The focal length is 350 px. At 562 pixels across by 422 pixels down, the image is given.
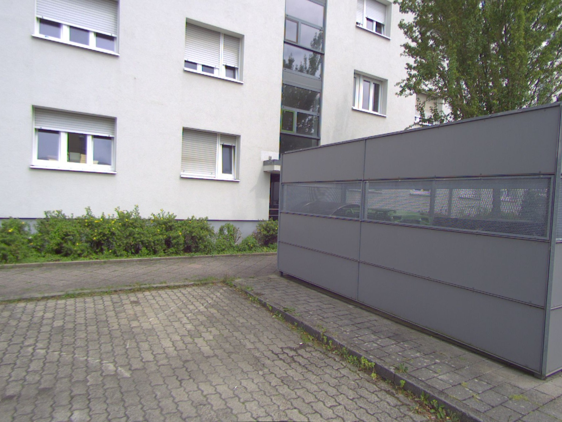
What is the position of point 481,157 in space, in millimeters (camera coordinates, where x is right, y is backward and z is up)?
(1947, -3395, 499)

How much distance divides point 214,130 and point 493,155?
815 cm

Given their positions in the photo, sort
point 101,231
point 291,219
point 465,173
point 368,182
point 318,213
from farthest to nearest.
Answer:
point 101,231, point 291,219, point 318,213, point 368,182, point 465,173

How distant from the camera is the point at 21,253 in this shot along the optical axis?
666 centimetres

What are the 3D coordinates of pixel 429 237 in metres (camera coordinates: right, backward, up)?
(1.63, -3.83, -0.28)

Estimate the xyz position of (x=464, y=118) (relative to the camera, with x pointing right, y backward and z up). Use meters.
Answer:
(1.86, -3.53, 0.90)

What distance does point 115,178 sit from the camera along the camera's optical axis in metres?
8.65

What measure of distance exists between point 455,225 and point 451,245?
0.21 m

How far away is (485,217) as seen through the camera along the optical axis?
3337 millimetres

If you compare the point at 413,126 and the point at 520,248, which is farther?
the point at 413,126

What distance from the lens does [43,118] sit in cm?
802

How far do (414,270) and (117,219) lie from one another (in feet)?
20.8

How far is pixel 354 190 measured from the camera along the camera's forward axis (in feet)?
16.0

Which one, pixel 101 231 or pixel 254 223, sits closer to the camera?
pixel 101 231

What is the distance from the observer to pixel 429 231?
12.7 ft

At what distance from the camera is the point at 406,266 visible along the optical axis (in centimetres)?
410

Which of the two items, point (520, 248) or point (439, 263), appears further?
point (439, 263)

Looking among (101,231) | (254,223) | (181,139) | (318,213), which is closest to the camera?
(318,213)

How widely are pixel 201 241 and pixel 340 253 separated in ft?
13.7

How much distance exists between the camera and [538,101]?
303 centimetres

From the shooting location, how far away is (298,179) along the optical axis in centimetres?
616

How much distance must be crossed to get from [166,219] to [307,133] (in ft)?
18.9

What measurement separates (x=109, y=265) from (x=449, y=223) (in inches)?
228
